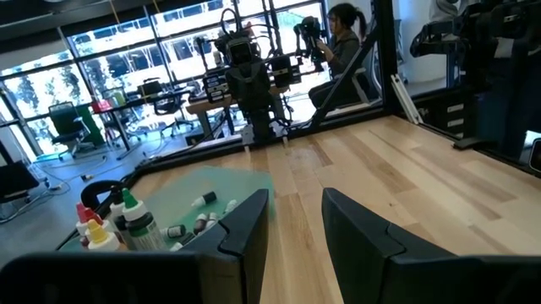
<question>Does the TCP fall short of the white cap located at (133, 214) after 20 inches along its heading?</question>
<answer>No</answer>
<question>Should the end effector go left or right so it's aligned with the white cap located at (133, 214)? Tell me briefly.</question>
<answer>Left, as far as I can tell.</answer>
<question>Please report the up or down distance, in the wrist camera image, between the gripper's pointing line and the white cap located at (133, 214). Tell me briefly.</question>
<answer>Just 5.3 inches down.</answer>
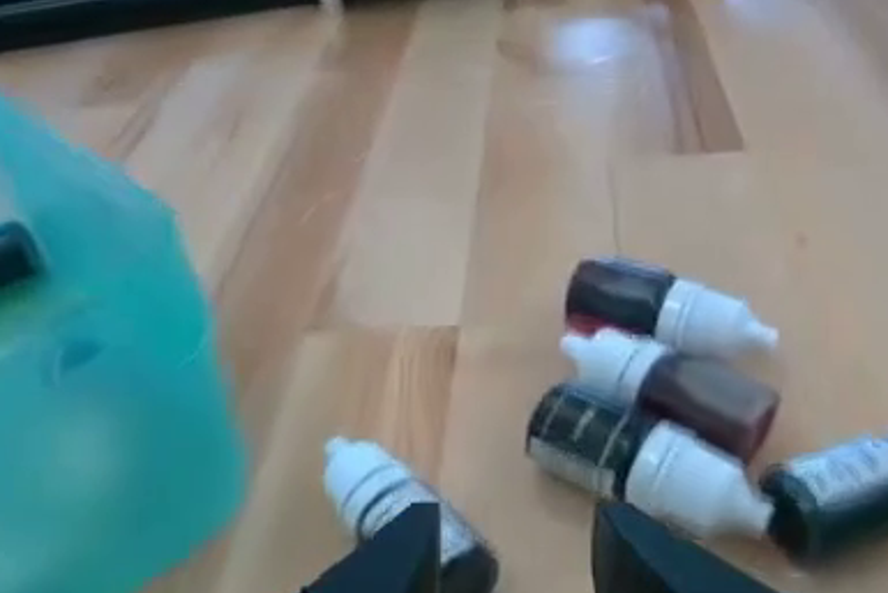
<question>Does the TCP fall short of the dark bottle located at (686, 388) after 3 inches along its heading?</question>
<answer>No</answer>
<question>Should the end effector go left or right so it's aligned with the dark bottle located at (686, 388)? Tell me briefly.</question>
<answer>Right, as far as I can tell.</answer>
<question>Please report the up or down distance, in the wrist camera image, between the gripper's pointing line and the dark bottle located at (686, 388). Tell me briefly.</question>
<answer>Just 0.3 inches up.</answer>
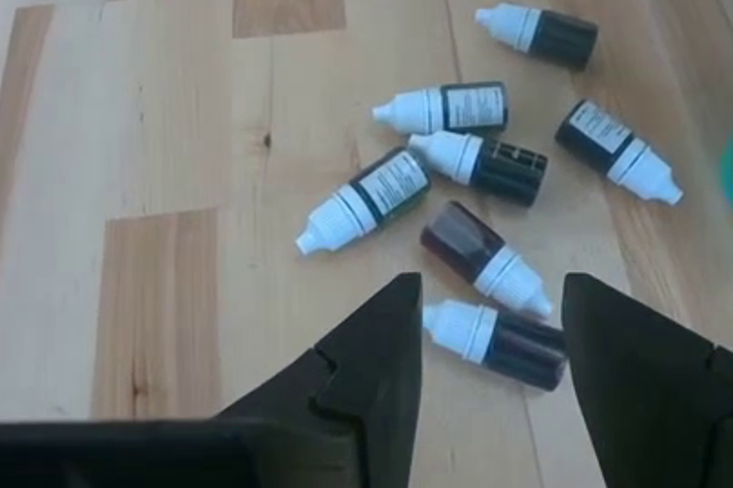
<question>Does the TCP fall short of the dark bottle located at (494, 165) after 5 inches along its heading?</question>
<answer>No</answer>
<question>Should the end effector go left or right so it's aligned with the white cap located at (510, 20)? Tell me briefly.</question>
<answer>Right, as far as I can tell.</answer>
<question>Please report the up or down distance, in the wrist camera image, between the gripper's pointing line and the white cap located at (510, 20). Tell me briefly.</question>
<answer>Just 1.5 inches up.</answer>
